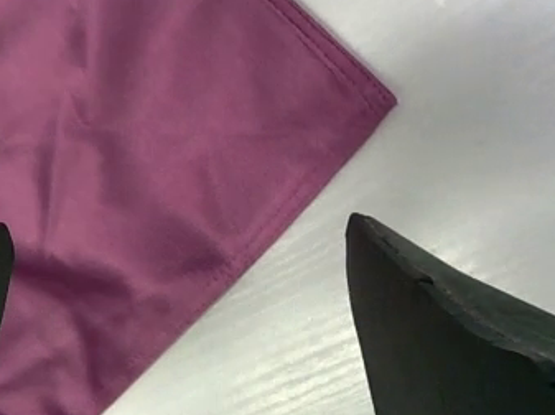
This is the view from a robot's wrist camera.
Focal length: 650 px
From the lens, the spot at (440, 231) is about 8.5 inches away.
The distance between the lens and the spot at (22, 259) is 10.8 inches.
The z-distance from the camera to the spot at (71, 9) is 9.3 inches.
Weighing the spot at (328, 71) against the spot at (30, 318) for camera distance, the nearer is the spot at (328, 71).
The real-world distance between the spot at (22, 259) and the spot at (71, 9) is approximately 4.4 inches.
